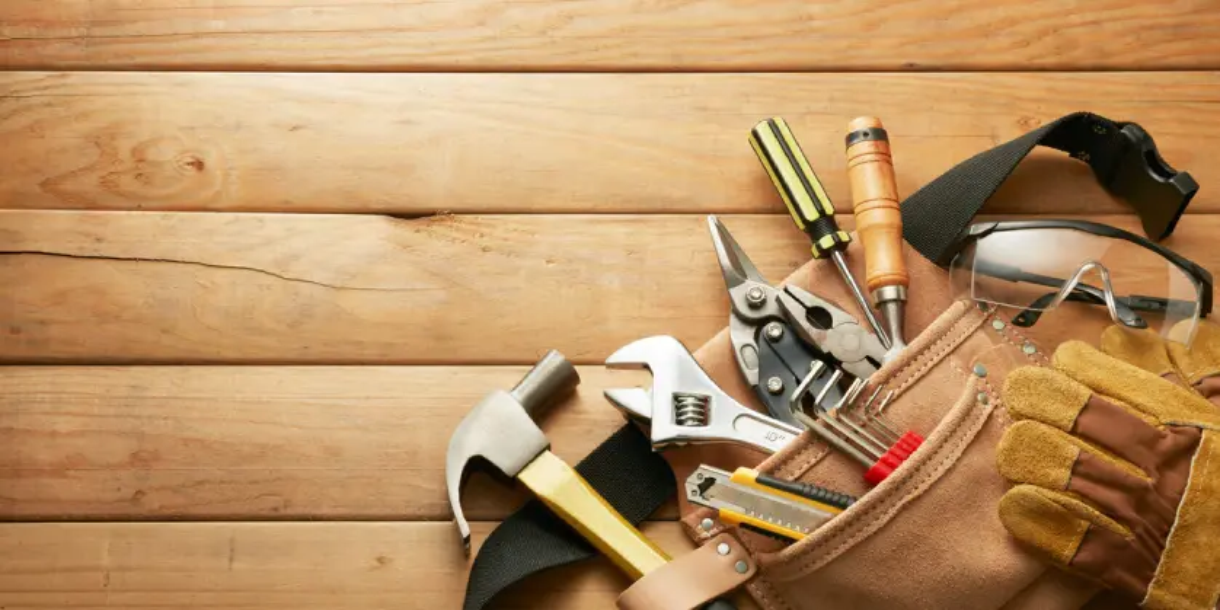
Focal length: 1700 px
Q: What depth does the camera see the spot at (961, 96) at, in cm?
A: Approximately 108.6 cm.
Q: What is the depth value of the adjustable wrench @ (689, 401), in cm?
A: Approximately 98.5 cm.
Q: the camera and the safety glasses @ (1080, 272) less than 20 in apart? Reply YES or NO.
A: NO.
